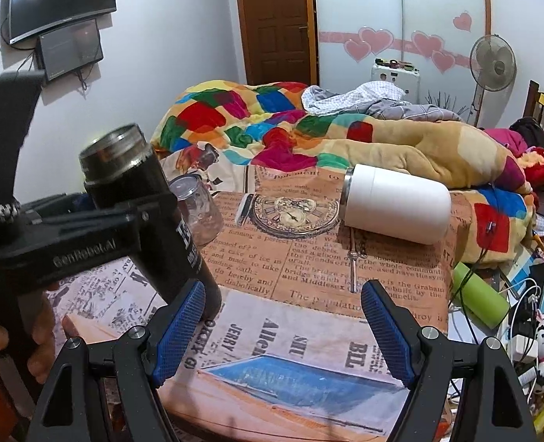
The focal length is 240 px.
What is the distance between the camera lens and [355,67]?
1656mm

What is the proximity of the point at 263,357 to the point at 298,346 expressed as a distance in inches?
1.51

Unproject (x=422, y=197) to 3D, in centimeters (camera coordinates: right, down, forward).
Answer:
(17.4, -2.7, 24.2)

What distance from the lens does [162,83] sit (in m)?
1.51

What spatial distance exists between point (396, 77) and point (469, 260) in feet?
4.96

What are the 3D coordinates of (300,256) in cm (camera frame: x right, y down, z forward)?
(3.6, 4.5, 30.4)

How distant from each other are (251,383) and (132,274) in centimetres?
23.8

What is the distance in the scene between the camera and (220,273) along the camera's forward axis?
0.989 ft

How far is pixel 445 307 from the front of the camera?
220mm

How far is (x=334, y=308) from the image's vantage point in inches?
9.81

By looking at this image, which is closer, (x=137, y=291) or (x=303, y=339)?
(x=303, y=339)

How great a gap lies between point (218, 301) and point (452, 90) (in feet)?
7.49

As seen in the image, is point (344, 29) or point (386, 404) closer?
point (386, 404)

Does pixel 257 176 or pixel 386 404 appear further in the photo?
pixel 257 176

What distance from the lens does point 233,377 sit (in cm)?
20.8

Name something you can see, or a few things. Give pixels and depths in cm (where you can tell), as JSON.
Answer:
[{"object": "white flask", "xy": [398, 208], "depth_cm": 25.4}, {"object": "clear glass", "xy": [197, 212]}]

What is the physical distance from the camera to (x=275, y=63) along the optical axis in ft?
7.77

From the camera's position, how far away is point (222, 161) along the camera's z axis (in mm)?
592
